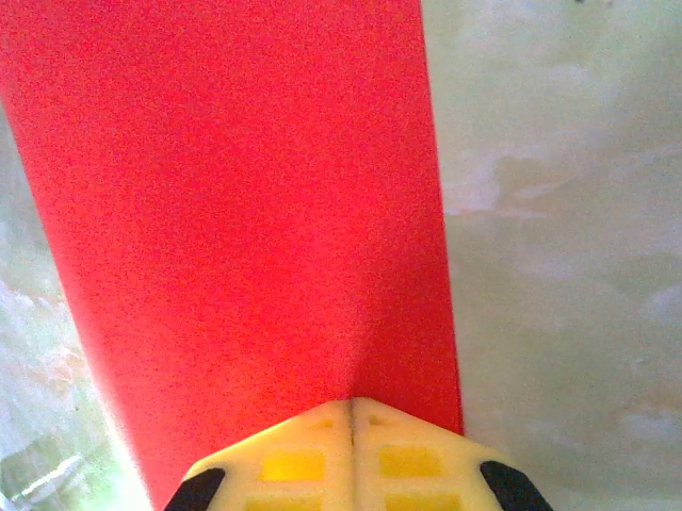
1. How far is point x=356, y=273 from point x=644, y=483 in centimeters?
Around 5.8 centimeters
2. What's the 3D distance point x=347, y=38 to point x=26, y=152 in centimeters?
Around 12.9 centimeters
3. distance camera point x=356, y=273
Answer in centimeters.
Around 8.1 centimeters
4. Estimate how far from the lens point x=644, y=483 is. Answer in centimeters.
Around 6.6 centimeters
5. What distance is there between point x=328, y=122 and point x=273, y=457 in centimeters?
Around 5.9 centimeters
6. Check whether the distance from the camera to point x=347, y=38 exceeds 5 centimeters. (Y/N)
Y
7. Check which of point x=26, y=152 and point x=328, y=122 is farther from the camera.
Point x=26, y=152
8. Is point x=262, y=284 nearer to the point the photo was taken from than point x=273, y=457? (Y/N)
N
